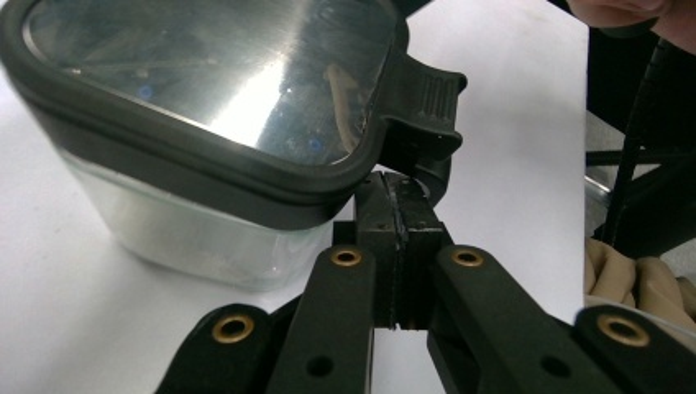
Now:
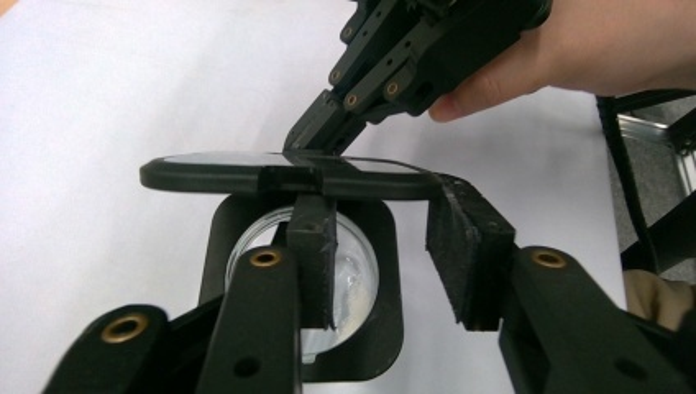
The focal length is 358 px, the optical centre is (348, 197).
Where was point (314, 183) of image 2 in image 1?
moved
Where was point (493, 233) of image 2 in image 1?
on the gripper
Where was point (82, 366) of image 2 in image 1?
on the gripper
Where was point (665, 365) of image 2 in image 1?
on the gripper
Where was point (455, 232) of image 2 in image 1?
on the gripper
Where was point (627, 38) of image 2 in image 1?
out of view
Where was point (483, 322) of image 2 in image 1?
on the gripper
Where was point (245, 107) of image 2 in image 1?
out of view
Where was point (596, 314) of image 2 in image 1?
on the gripper
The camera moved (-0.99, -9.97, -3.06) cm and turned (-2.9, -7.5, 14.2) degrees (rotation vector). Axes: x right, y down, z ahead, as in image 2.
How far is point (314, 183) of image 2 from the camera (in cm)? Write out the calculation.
Match in image 1: it moved, so can't triangulate
Depth by eye ≈ 9.7 cm
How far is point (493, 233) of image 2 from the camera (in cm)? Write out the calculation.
Match in image 1: it moves with the camera, so can't triangulate
Depth by eye ≈ 7.5 cm
